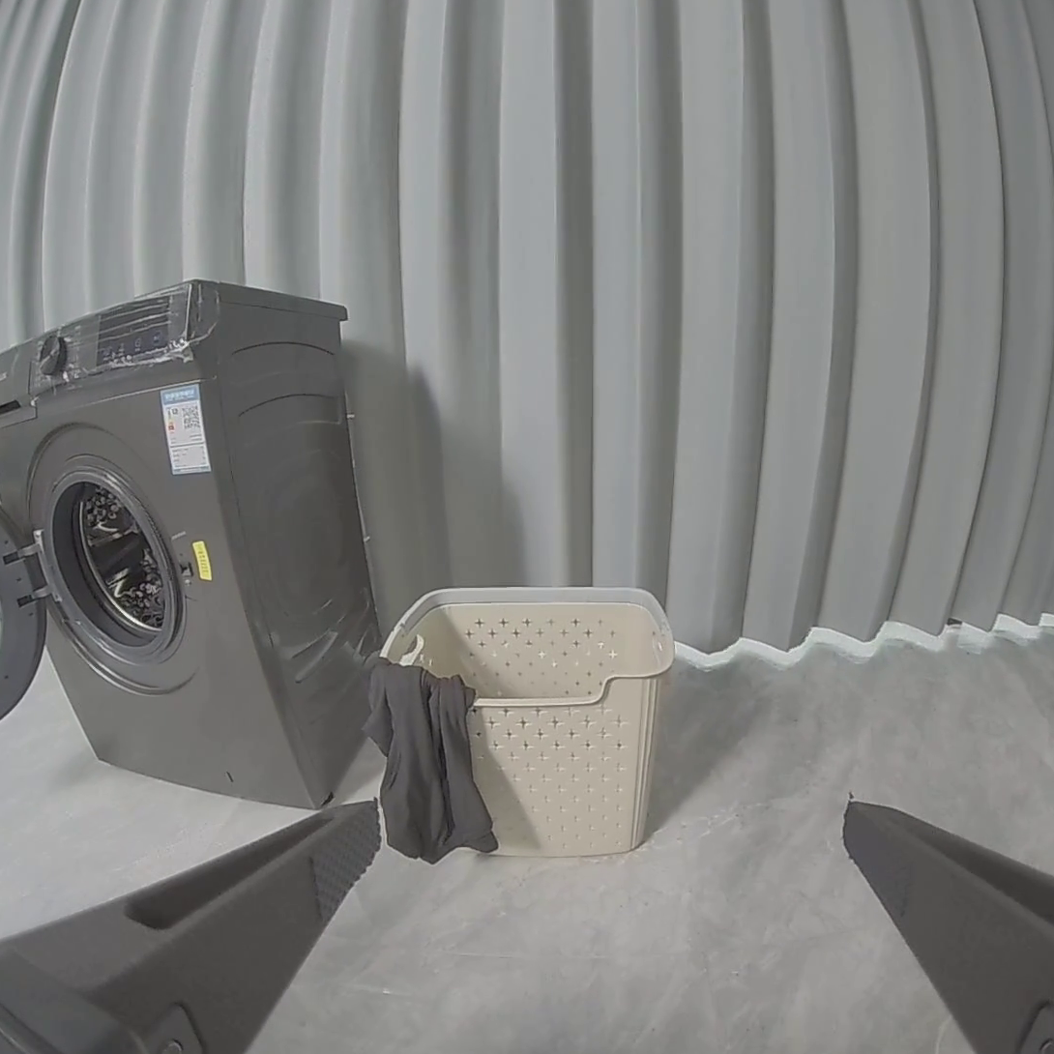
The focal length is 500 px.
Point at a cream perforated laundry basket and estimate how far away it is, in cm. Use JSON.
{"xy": [563, 716], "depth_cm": 61.5}
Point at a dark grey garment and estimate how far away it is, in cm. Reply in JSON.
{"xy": [425, 759], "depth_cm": 56.3}
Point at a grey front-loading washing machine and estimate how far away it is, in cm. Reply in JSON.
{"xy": [193, 527], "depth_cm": 56.3}
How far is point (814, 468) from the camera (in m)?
1.104
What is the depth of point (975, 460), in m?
1.088
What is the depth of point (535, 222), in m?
0.921
